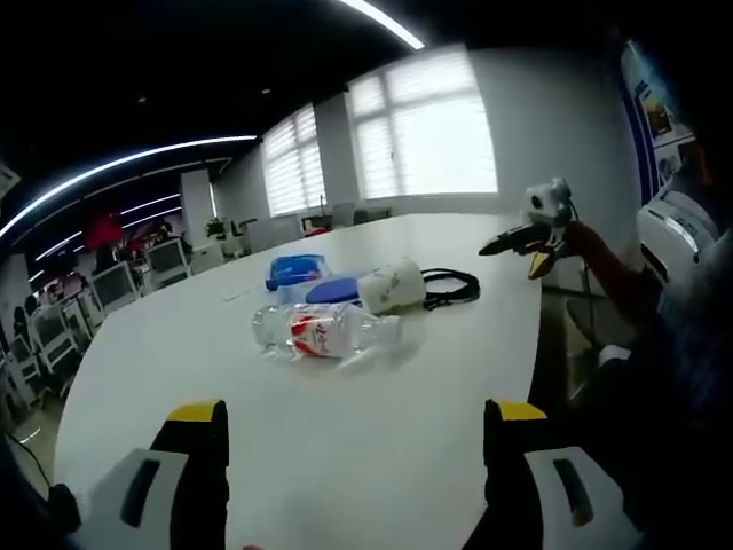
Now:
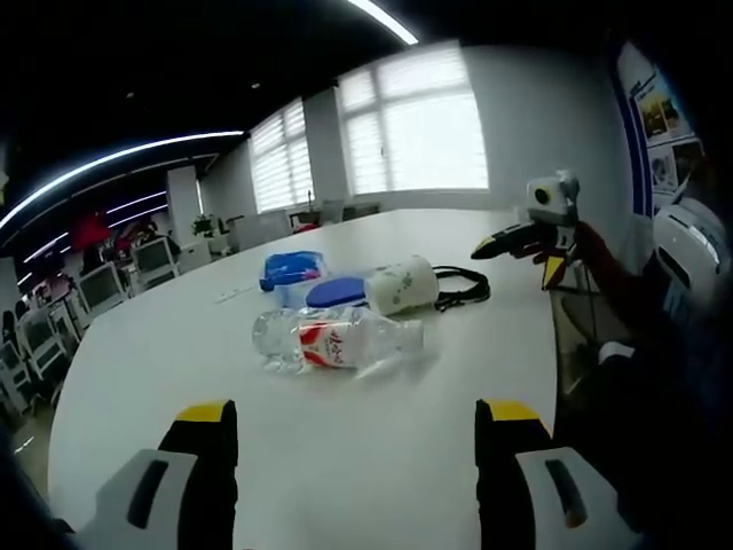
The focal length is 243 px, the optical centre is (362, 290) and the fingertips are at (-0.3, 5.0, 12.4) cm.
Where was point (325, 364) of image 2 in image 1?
[314, 353]
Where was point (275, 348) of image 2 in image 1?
[270, 339]
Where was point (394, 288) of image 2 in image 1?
[383, 288]
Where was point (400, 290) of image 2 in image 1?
[388, 290]
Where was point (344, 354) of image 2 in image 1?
[329, 344]
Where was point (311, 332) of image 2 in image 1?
[300, 323]
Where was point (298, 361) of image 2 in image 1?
[291, 351]
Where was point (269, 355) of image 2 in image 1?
[267, 345]
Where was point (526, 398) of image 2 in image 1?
[505, 391]
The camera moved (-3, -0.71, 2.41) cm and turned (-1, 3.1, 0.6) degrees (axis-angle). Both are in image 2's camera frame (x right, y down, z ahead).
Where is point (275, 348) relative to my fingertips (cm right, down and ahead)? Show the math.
Match in image 1: (270, 339)
Lens distortion: small
Without the rotation = (270, 339) rotated by (1, -3.1, -0.6) degrees = (255, 337)
Parallax in x = 255 − 275 = -20 px
Pixels from centre = 255 − 362 = -107 px
Depth = (focal length × move right − pixels from centre × move ahead) ÷ parallax = (243 × (-3) − (-107) × 2.41) ÷ (-20) = (-729 − (-257.87)) ÷ (-20) = -471.13 ÷ (-20) = 23.6 cm
Right of the camera ≈ -9.1 cm
Down from the camera ≈ 6.1 cm
Offset = (right, down, depth) − fingertips = (-9.1, 6.1, 23.6) − (-0.3, 5.0, 12.4) = (-8.8, 1.1, 11.2) cm
Would the fingertips close on that exact spot? no
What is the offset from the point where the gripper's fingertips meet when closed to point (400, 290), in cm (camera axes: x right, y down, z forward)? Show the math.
Match in image 1: (388, 290)
Lens distortion: small
Without the rotation = (388, 290) rotated by (1, -3.1, -0.6) degrees = (375, 286)
Parallax in x = 375 − 400 = -25 px
Pixels from centre = 375 − 362 = 13 px
Depth = (focal length × move right − pixels from centre × move ahead) ÷ parallax = (243 × (-3) − 13 × 2.41) ÷ (-25) = (-729 − 31.33) ÷ (-25) = -760.33 ÷ (-25) = 30.4 cm
Right of the camera = (x − centre x) × depth ÷ focal length = (400 − 362) × 30.4 ÷ 243 = 4.8 cm
Down from the camera = (y − centre y) × depth ÷ focal length = (290 − 290) × 30.4 ÷ 243 = 0.0 cm
Offset = (right, down, depth) − fingertips = (4.8, 0.0, 30.4) − (-0.3, 5.0, 12.4) = (5.1, -5.0, 18.0) cm
Would the fingertips close on that exact spot? no
